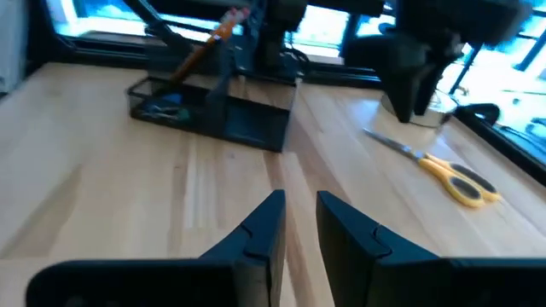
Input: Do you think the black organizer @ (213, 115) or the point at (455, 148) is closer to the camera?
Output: the black organizer @ (213, 115)
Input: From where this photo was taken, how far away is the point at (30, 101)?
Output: approx. 34.6 centimeters
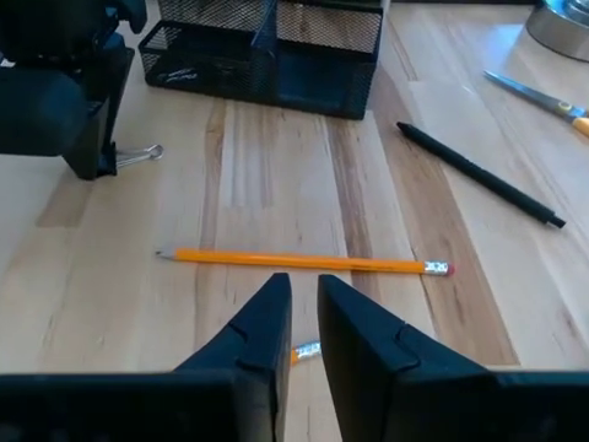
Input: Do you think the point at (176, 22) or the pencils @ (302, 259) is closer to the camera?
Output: the pencils @ (302, 259)
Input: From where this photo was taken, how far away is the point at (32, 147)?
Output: approx. 17.2 centimeters
